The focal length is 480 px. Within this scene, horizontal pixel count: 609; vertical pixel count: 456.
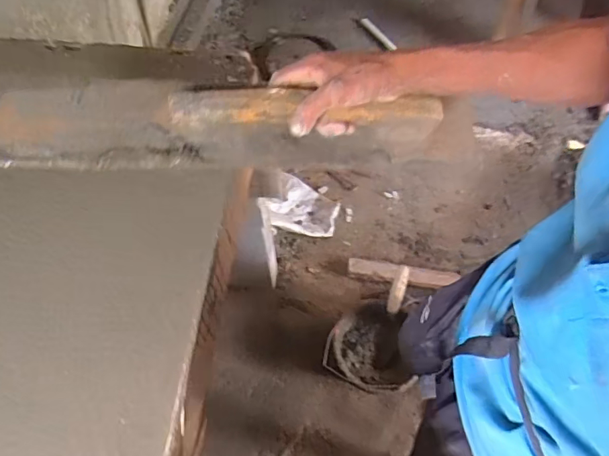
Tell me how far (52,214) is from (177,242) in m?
0.172

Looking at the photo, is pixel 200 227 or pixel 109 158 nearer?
pixel 109 158

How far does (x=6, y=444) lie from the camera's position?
527 millimetres

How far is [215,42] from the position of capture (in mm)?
2142

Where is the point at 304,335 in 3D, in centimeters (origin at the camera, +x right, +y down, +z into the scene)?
(0.1, 32.4, 145.8)

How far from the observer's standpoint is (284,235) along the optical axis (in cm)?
160.3

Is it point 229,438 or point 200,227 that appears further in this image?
point 229,438

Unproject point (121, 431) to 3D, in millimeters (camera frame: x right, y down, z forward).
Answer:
(-197, 220, 529)

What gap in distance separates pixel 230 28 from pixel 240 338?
4.351 feet

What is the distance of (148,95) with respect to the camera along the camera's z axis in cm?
53.6

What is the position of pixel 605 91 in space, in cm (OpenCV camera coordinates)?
(29.3, -13.3, 46.2)

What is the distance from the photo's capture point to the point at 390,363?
132.3 centimetres

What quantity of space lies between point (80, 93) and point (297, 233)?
1.113 meters

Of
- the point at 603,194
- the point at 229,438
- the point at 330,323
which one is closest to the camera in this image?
the point at 603,194

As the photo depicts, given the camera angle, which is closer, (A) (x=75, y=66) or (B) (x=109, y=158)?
(B) (x=109, y=158)

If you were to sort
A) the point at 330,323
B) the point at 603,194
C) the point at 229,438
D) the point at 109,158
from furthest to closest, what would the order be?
1. the point at 330,323
2. the point at 229,438
3. the point at 109,158
4. the point at 603,194

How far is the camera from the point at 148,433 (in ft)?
1.728

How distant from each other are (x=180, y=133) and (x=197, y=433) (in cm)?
35.9

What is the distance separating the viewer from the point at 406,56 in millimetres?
489

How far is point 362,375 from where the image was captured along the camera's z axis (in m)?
1.280

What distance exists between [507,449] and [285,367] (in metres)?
0.987

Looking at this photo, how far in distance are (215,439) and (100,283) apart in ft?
2.887

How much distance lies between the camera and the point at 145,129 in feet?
1.709
